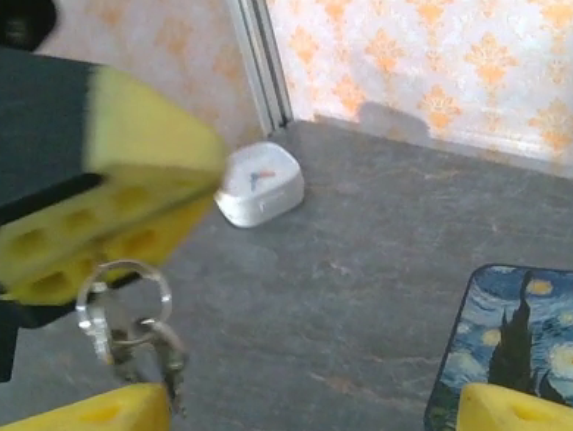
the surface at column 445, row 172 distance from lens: 59.8 cm.
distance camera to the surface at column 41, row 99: 14.1 cm.
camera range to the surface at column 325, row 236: 55.1 cm.
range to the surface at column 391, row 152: 66.4 cm.
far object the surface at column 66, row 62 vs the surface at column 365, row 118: The surface at column 365, row 118.
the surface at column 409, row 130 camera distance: 70.7 cm.
